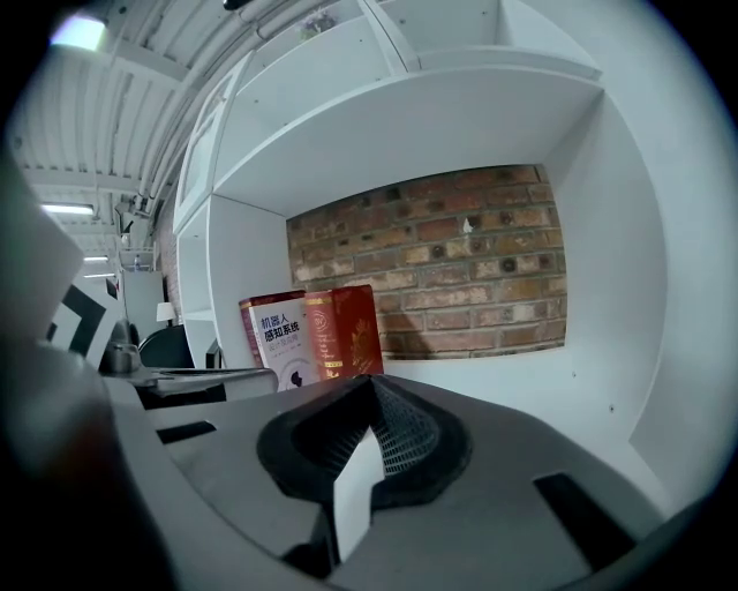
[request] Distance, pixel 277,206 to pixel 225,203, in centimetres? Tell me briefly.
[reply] About 13.3 cm, straight-line.
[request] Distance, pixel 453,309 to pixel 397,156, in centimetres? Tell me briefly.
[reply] About 37.1 cm, straight-line.
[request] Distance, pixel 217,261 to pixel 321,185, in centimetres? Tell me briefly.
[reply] About 27.4 cm, straight-line.
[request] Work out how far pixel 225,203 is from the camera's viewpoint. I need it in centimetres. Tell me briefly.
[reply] Approximately 29.4 cm.
